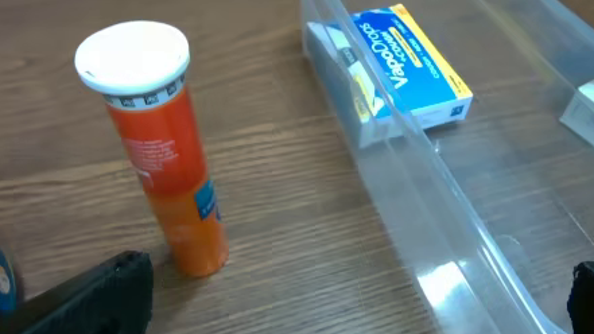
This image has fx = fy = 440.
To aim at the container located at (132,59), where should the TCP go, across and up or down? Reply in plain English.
3 inches left and 1 inch up, roughly.

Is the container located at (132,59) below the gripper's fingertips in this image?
No.

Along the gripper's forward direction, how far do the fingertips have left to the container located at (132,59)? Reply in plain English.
2 inches.

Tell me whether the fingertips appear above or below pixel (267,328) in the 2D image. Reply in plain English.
The fingertips appear above pixel (267,328) in the 2D image.

